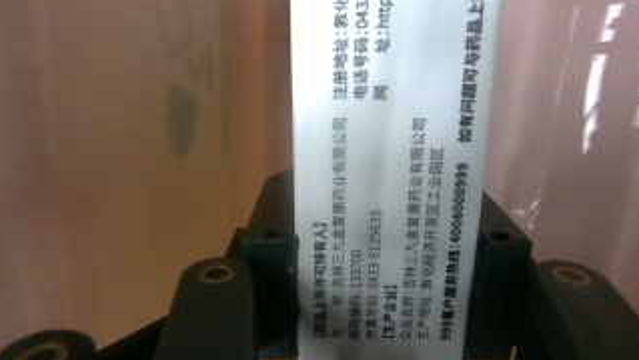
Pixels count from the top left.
distance camera the white carton Answer: 6.9 cm
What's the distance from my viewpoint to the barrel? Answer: No barrel in this image
Estimate depth: the spot at <395, 291>. Answer: 7.6 cm
